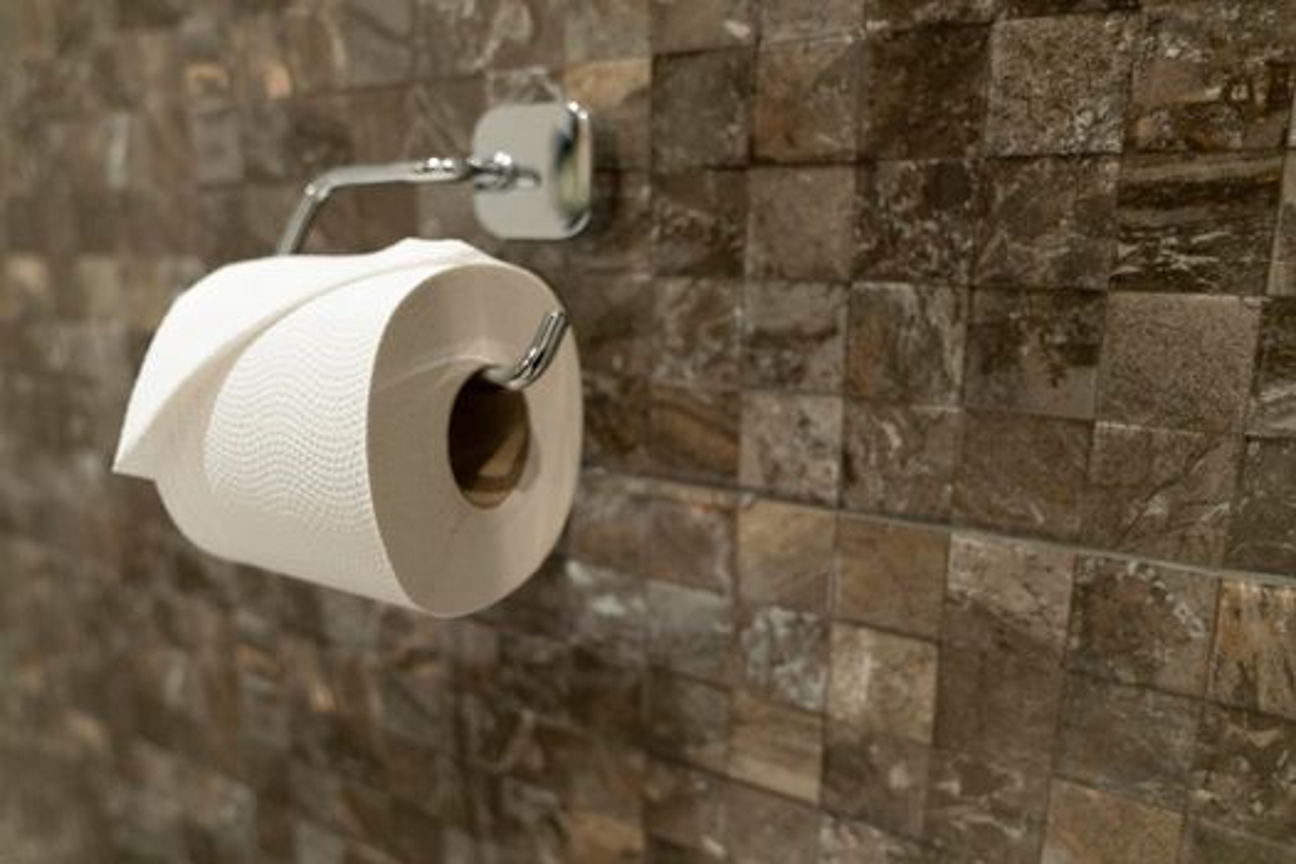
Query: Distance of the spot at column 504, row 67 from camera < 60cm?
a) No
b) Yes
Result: b
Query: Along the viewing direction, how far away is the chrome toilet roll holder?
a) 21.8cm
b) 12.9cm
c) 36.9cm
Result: c
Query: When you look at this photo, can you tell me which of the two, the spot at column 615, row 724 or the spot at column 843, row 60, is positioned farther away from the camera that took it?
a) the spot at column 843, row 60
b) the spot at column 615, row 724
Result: b
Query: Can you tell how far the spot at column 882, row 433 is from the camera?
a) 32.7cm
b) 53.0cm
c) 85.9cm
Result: a
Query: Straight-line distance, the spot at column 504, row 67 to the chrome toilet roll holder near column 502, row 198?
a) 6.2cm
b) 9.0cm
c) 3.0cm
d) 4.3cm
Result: d
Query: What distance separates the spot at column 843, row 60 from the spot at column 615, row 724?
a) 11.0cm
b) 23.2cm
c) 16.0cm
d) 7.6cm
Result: b
